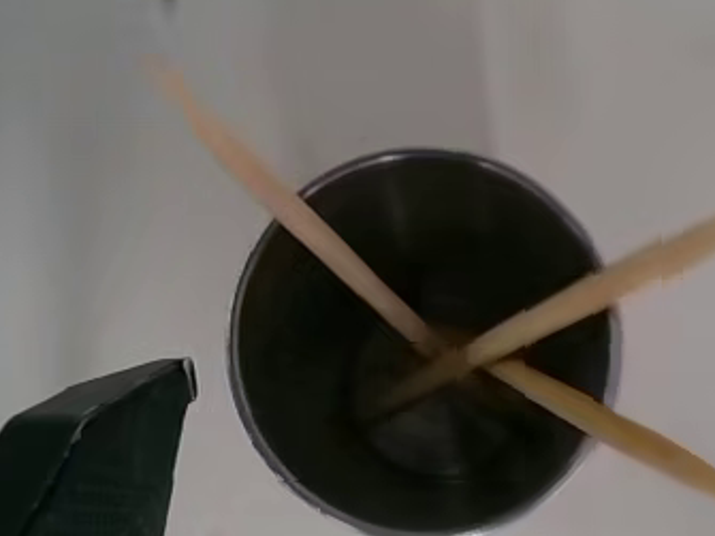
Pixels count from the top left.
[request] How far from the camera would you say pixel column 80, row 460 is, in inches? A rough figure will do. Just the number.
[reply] 3
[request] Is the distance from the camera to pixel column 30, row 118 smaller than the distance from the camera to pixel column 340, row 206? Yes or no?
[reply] no
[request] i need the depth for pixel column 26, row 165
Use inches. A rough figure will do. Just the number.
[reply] 10
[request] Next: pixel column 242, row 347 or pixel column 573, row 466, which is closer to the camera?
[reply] pixel column 242, row 347
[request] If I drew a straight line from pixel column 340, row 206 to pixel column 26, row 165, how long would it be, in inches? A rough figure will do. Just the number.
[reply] 6
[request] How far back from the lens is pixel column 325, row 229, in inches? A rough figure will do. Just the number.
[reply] 5
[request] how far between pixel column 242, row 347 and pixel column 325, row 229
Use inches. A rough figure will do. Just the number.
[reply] 1
